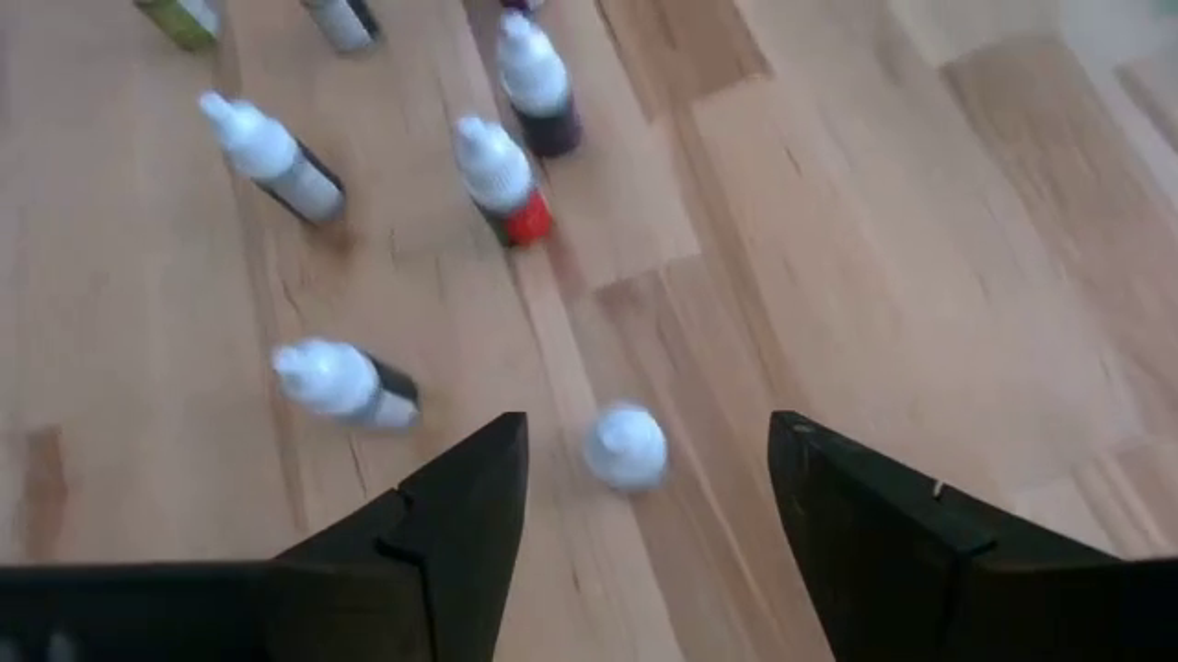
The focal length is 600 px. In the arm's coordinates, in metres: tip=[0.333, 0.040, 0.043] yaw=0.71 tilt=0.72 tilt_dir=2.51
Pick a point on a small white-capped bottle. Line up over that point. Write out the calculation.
Small white-capped bottle: pixel (623, 442)
Spot straight below the gripper: (658, 445)
Error right in the picture ≈ -0.006 m
Error up in the picture ≈ 0.000 m
Picture right, in the arm's axes = (cos(yaw), sin(yaw)) = (cos(0.71), sin(0.71)) = (0.758, 0.652)
Picture up, in the arm's axes = (-sin(yaw), cos(yaw)) = (-0.652, 0.758)
Move = error right × picture right + error up × picture up = -0.006 × (0.758, 0.652) + 0.000 × (-0.652, 0.758) = (-0.005, -0.004) m
Goal = tip + move = (0.333, 0.040) + (-0.005, -0.004) = (0.328, 0.036) m
Distance to move = √((-0.005)² + (-0.004)²) = 0.006 m
Already lined up (within 0.02 m)? 0.006 < 0.02, so yes
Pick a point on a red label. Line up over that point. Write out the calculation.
Red label: pixel (529, 223)
Spot straight below the gripper: (658, 445)
Error right in the picture ≈ -0.036 m
Error up in the picture ≈ 0.068 m
Picture right, in the arm's axes = (cos(yaw), sin(yaw)) = (cos(0.71), sin(0.71)) = (0.758, 0.652)
Picture up, in the arm's axes = (-sin(yaw), cos(yaw)) = (-0.652, 0.758)
Move = error right × picture right + error up × picture up = -0.036 × (0.758, 0.652) + 0.068 × (-0.652, 0.758) = (-0.072, 0.028) m
Goal = tip + move = (0.333, 0.040) + (-0.072, 0.028) = (0.261, 0.068) m
Distance to move = √((-0.072)² + 0.028²) = 0.077 m
Already lined up (within 0.02 m)? 0.077 ≥ 0.02, so no
